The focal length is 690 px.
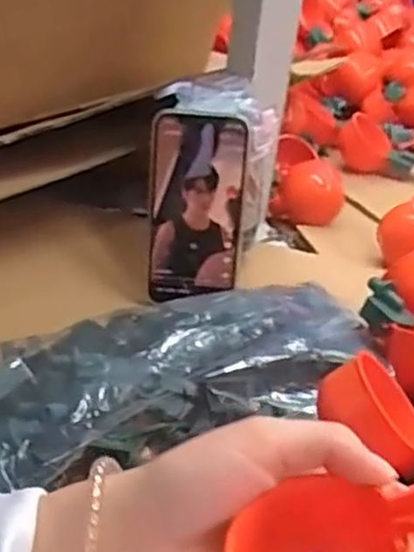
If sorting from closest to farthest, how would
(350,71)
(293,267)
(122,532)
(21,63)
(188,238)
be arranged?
(122,532) → (188,238) → (293,267) → (21,63) → (350,71)

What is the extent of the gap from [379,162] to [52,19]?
1.293 ft

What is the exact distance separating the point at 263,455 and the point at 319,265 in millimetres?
416

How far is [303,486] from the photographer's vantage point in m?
0.253

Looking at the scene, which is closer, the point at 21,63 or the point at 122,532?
the point at 122,532

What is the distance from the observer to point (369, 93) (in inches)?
37.34

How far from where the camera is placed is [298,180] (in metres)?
0.695

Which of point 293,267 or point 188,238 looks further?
point 293,267

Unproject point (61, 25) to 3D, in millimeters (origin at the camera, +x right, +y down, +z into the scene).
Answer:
(-143, -240, 723)

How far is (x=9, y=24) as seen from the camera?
685 millimetres

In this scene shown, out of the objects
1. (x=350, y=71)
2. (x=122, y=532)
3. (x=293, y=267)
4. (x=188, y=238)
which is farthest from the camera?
(x=350, y=71)

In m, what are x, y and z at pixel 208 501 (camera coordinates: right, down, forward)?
(0.001, 0.081, 0.242)

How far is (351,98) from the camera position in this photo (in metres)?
0.977

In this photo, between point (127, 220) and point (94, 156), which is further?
point (127, 220)

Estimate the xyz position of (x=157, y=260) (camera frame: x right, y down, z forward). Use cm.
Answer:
(-4.0, -1.1, 56.0)

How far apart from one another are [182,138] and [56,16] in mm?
253

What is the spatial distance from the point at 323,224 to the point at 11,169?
0.310 m

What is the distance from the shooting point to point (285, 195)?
2.321 feet

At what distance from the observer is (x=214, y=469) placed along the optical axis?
0.243 metres

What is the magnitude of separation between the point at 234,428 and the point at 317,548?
0.055 metres

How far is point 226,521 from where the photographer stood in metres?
0.243

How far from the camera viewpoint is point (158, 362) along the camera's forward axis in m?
0.408
